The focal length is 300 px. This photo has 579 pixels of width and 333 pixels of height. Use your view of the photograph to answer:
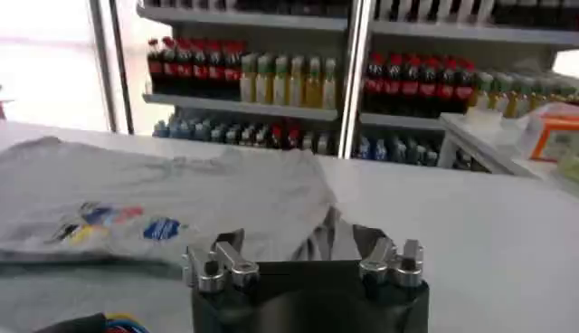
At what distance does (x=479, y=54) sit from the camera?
139.1 centimetres

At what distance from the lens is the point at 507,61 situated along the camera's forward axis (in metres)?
1.396

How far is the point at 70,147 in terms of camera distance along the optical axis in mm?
544

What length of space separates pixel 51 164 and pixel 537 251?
2.268 ft

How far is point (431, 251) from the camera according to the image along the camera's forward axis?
13.07 inches

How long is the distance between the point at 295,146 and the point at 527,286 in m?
1.102

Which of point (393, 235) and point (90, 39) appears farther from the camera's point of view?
point (90, 39)

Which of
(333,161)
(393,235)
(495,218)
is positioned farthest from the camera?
(333,161)

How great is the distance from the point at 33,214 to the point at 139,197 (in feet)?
0.368

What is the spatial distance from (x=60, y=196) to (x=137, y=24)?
5.996 ft

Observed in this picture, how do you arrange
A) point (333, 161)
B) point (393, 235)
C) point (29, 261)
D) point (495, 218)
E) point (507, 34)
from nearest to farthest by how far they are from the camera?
1. point (29, 261)
2. point (393, 235)
3. point (495, 218)
4. point (333, 161)
5. point (507, 34)

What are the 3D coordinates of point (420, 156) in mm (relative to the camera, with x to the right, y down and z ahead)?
(543, -65, 1277)

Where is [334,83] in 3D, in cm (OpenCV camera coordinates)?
(17.1, -36.6, 124.0)

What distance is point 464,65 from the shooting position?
1210 mm

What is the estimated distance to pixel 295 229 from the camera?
34.7 centimetres

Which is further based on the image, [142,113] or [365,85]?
[142,113]

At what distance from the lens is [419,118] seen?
47.39 inches

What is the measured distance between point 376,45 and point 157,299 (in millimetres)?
1439

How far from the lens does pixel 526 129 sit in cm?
68.7

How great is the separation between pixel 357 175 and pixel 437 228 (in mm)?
167

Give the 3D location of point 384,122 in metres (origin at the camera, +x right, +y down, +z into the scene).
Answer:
(0.383, -0.206, 1.247)

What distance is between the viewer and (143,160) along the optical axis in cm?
51.2

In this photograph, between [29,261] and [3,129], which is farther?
[3,129]
